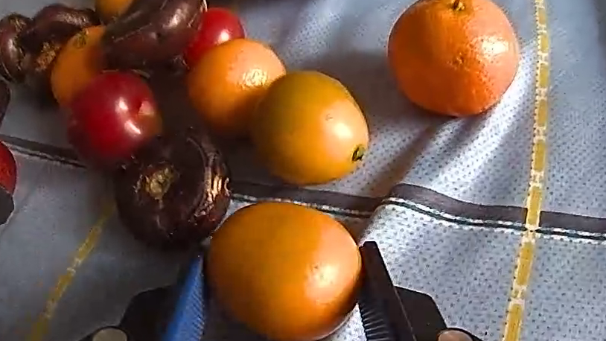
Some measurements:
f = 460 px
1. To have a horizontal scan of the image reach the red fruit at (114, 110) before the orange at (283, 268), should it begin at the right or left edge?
left
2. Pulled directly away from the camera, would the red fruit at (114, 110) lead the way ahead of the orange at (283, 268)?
yes
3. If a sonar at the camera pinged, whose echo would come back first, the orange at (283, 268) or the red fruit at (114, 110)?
the orange
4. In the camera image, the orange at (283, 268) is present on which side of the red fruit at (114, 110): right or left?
right
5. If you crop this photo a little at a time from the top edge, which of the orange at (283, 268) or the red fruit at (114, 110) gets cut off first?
the red fruit
